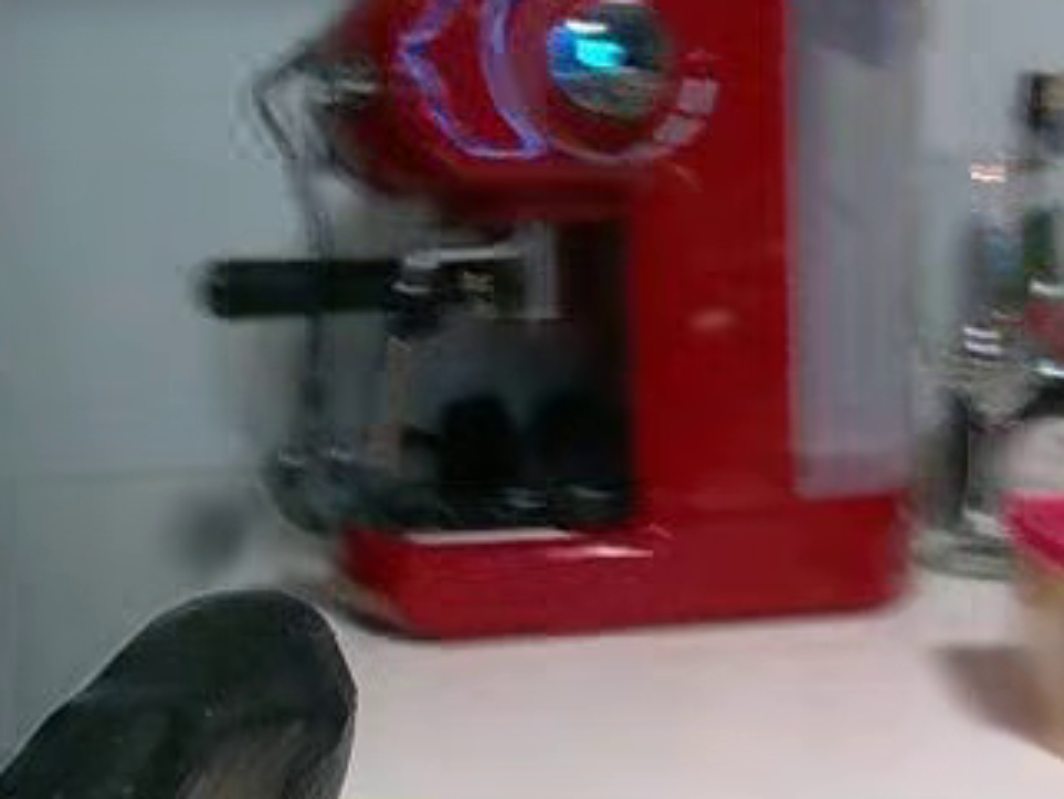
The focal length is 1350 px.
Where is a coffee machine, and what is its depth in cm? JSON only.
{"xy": [648, 140], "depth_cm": 52.9}
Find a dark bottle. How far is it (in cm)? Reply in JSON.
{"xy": [1062, 445], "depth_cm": 67.2}
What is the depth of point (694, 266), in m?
0.542
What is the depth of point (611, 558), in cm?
55.9
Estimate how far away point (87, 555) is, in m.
0.759
